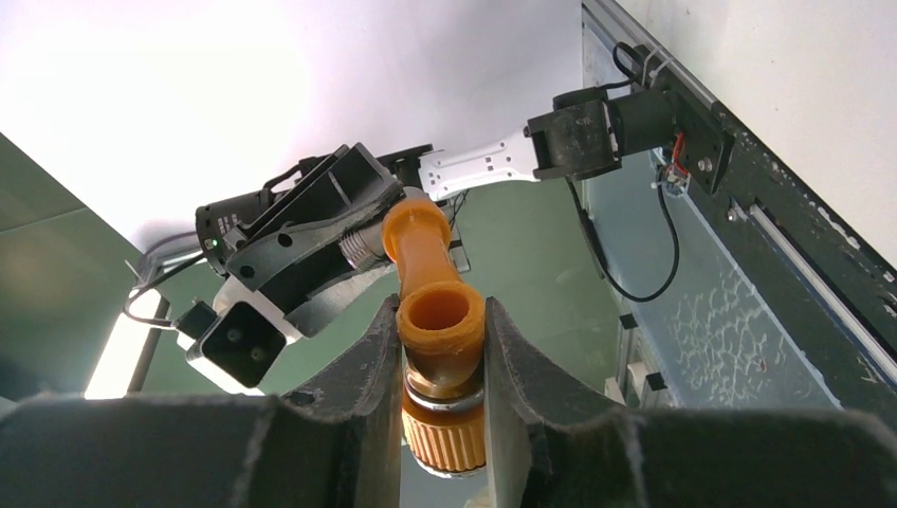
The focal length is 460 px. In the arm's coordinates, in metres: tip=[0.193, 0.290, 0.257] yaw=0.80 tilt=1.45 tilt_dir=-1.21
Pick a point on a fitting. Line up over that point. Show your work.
Fitting: pixel (440, 316)
Where the gripper would land: right of the picture
Error right in the picture ~ -0.008 m
Error up in the picture ~ 0.018 m
Picture right, in the arm's axes = (cos(yaw), sin(yaw)) = (cos(0.80), sin(0.80)) = (0.697, 0.717)
Picture up, in the arm's axes = (-sin(yaw), cos(yaw)) = (-0.717, 0.697)
Move = error right * picture right + error up * picture up = -0.008 * (0.697, 0.717) + 0.018 * (-0.717, 0.697) = (-0.018, 0.007) m
Target = tip + move = (0.193, 0.290) + (-0.018, 0.007) = (0.175, 0.297) m
Length of the move = sqrt((-0.018)**2 + 0.007**2) = 0.019 m
Lined up already (within 0.02 m)? 0.019 < 0.02, so yes
